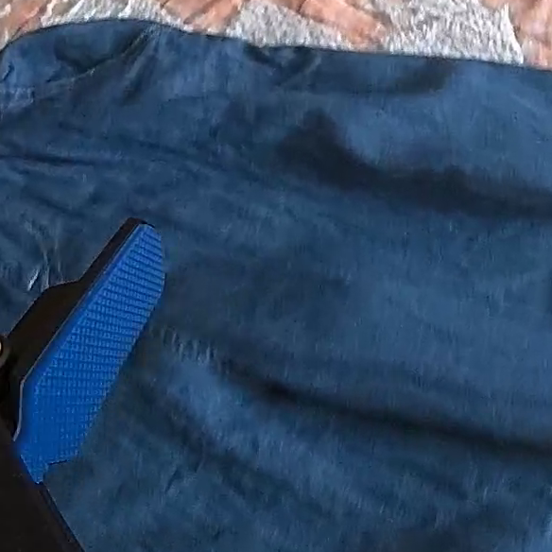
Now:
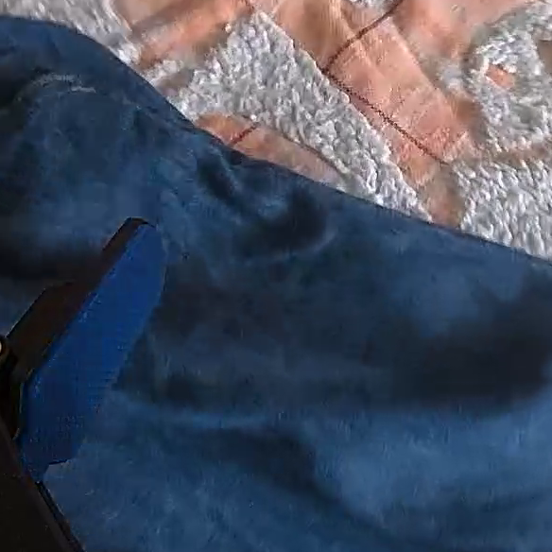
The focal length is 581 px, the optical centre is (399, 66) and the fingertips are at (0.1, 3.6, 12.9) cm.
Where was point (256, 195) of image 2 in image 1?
[278, 53]
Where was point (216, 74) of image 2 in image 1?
[238, 27]
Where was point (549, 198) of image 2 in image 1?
[433, 39]
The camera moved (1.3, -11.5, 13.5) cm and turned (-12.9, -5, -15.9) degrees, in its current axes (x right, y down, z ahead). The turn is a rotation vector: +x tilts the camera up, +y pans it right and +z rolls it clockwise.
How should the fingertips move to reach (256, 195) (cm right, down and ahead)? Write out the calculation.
Match in image 1: (278, 53)
Lens distortion: small
With the camera's turn undone = (278, 53) rotated by (12.9, 5, 15.9) degrees = (353, -105)
Shift in y = -105 - 195 = -300 px
Pixels from centre = -105 - 66 = -171 px
Depth = (focal length × move down - pixels from centre × move ahead) / shift = (581 × (-11.5) - (-171) × 13.5) / (-300) = (-6681.5 - (-2308.5)) / (-300) = -4373 / (-300) = 14.6 cm
Right of the camera ≈ -3.7 cm
Down from the camera ≈ 3.4 cm
From the fingertips = (right, down, depth) - fingertips = (-3.7, 3.4, 14.6) - (0.1, 3.6, 12.9) = (-3.8, -0.2, 1.7) cm
Would closing now pinch that exact spot? no
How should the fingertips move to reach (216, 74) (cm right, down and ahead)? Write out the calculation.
Match in image 1: (238, 27)
Lens distortion: small
With the camera's turn undone = (238, 27) rotated by (12.9, 5, 15.9) degrees = (320, -143)
Shift in y = -143 - 74 = -217 px
Pixels from centre = -143 - 66 = -209 px
Depth = (focal length × move down - pixels from centre × move ahead) / shift = (581 × (-11.5) - (-209) × 13.5) / (-217) = (-6681.5 - (-2821.5)) / (-217) = -3860 / (-217) = 17.8 cm
Right of the camera ≈ -5.8 cm
Down from the camera ≈ 0.2 cm
From the fingertips = (right, down, depth) - fingertips = (-5.8, 0.2, 17.8) - (0.1, 3.6, 12.9) = (-5.9, -3.4, 4.9) cm
Would closing now pinch that exact spot? no
